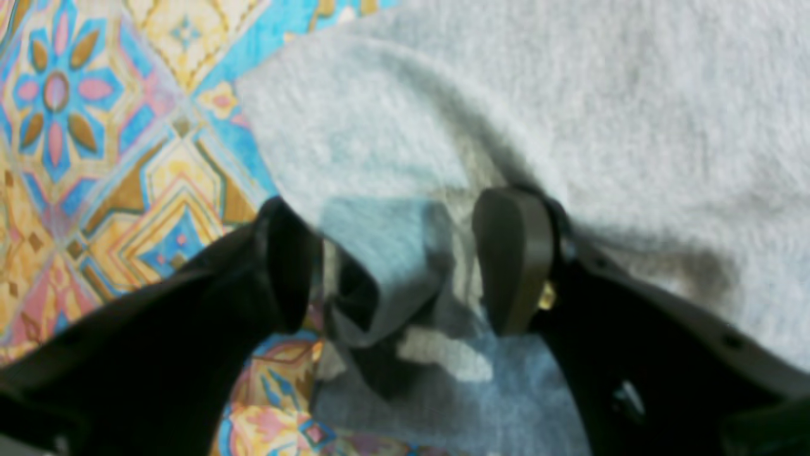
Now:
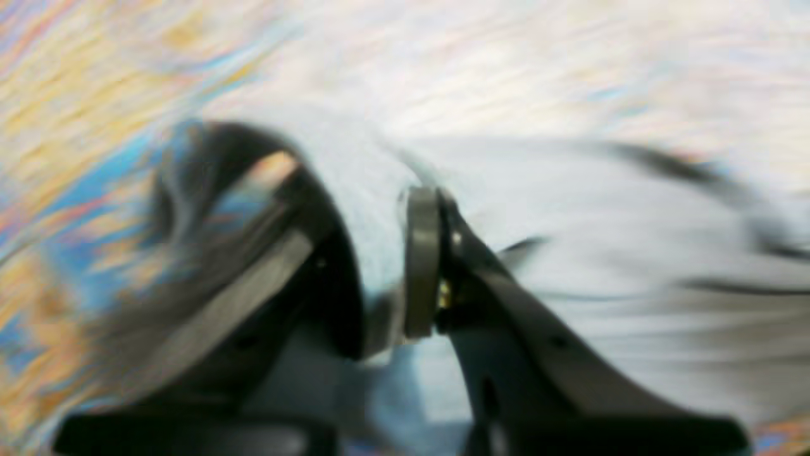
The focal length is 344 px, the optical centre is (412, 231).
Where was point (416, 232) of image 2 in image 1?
moved
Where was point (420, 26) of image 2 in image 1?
out of view
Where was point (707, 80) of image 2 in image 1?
out of view
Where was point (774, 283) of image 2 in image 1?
out of view
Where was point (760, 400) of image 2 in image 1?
out of view
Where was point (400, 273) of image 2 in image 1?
moved
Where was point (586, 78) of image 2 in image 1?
out of view
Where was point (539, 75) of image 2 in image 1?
out of view
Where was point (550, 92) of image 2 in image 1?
out of view
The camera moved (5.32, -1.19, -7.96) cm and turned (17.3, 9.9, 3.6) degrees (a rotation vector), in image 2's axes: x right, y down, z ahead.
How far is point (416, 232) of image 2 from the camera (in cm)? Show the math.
In image 1: it moved, so can't triangulate
Depth by eye ~ 9.9 cm
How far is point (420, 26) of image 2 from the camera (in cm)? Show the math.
In image 1: out of view, so can't triangulate
Depth by eye ~ 20.7 cm
